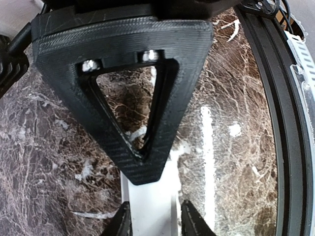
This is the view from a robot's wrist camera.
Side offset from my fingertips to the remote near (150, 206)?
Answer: Left: 0.4 cm.
